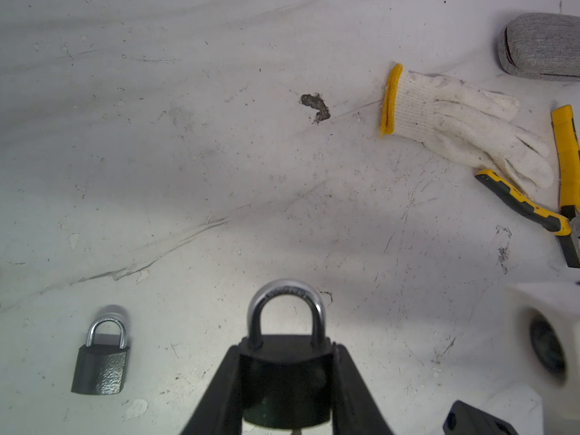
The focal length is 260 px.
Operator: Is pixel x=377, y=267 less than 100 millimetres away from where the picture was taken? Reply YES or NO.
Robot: NO.
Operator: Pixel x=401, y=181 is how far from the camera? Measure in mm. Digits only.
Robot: 259
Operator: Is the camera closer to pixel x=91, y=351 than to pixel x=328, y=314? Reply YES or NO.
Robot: YES.
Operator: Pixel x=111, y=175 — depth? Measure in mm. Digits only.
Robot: 202
